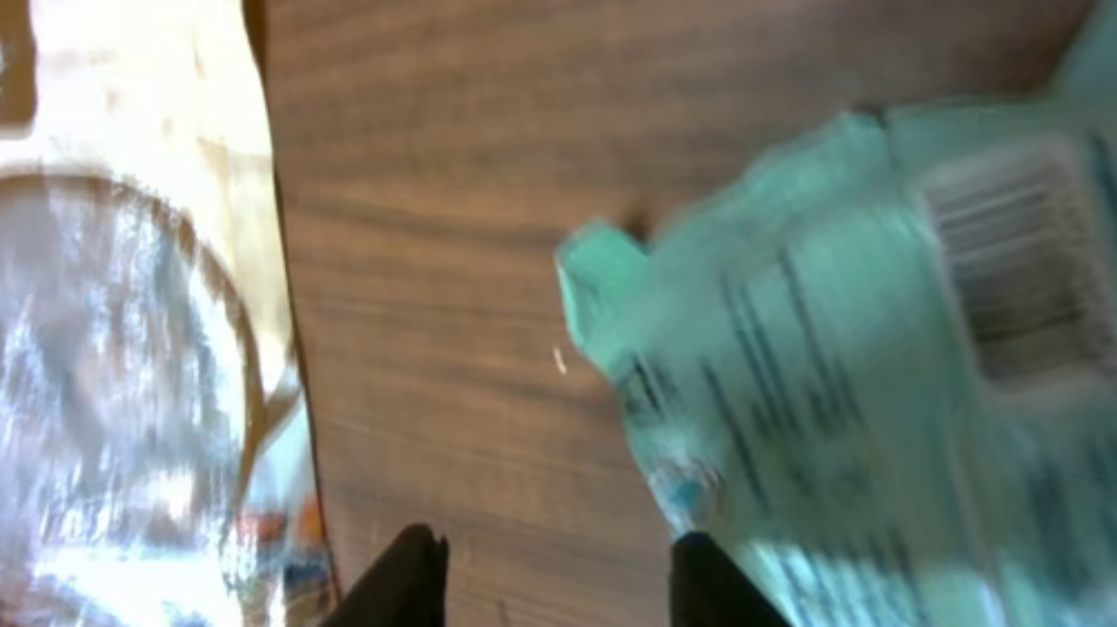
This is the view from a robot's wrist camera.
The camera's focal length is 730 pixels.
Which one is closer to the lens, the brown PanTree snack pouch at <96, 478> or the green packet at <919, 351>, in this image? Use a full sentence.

When the brown PanTree snack pouch at <96, 478> and the green packet at <919, 351> are compared by distance to the camera, the closer is the green packet.

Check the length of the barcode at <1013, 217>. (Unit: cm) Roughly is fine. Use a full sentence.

The physical length of the barcode at <1013, 217> comes to roughly 3cm.

